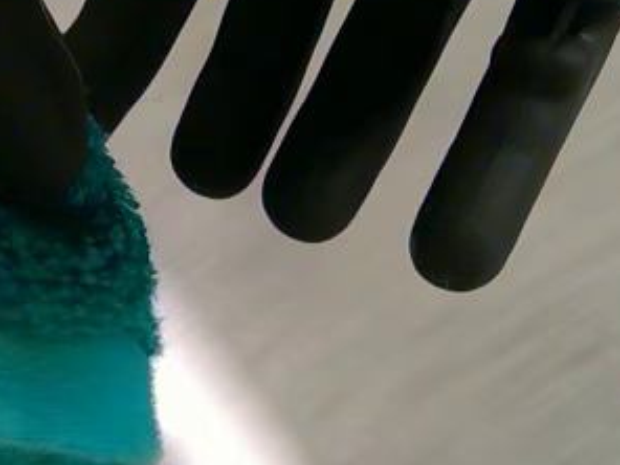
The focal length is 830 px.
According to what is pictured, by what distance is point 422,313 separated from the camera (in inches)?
24.27

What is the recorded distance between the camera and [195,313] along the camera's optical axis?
2.103 ft

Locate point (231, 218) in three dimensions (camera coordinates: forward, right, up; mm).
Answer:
(614, -59, 10)

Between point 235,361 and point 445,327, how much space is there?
0.533 ft

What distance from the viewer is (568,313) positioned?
0.602 metres

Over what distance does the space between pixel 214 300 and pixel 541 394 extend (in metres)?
0.251

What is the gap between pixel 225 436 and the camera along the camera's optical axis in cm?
58.8

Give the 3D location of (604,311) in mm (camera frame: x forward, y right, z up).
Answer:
(598, 202, -55)

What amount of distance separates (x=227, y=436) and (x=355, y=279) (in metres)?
0.148

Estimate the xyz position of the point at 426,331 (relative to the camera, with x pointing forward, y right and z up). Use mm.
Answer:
(621, 84, -74)

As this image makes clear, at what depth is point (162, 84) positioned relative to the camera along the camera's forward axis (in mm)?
590

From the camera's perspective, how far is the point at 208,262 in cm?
62.7

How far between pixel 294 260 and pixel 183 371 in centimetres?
11.6

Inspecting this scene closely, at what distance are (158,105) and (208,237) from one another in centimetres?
10.5

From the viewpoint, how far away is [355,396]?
0.644 metres

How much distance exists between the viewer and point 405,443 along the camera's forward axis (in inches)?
25.58

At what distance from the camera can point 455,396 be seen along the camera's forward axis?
63.2 centimetres
